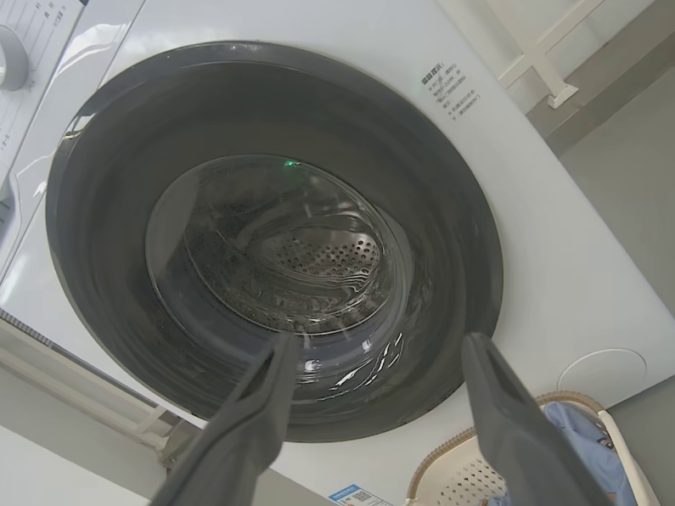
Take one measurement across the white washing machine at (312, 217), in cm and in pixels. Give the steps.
True size ≈ 55.0 cm
Endpoints: (199, 423), (433, 1)
Size in pixels = sqrt((433 - 199)^2 + (423 - 1)^2) = 483 px
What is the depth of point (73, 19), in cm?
34.8
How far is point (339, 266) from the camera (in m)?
0.509
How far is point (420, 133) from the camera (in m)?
0.339
